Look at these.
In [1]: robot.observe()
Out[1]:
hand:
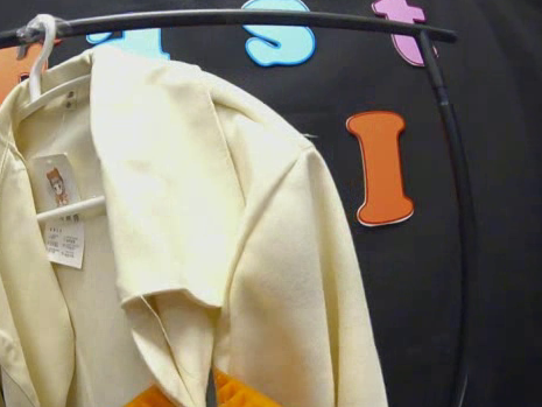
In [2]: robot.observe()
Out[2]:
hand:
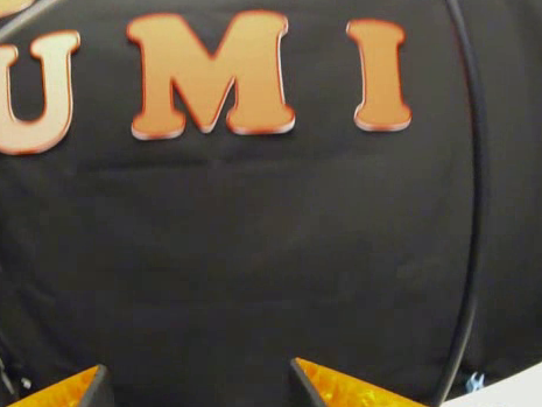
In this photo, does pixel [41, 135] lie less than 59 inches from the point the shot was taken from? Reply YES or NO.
YES
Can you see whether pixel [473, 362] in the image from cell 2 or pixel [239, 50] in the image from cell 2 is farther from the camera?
Pixel [473, 362] in the image from cell 2
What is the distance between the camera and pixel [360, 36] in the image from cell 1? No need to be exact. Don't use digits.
Thirty-eight inches
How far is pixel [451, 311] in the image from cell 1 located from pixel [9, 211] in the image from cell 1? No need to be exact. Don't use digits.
Forty-three inches
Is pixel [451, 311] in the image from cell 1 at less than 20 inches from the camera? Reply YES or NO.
NO
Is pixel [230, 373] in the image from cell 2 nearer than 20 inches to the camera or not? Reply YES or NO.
NO
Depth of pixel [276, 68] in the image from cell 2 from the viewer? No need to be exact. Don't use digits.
Thirty-four inches
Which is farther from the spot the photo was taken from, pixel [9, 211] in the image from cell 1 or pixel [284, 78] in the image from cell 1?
Pixel [284, 78] in the image from cell 1
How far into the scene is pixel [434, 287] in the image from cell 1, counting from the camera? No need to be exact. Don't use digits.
Thirty-eight inches
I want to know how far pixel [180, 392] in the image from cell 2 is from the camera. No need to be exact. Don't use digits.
Thirty-eight inches
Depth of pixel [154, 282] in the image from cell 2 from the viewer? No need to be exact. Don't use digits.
Thirty-five inches
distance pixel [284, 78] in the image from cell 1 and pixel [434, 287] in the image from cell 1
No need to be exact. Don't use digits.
Thirty inches
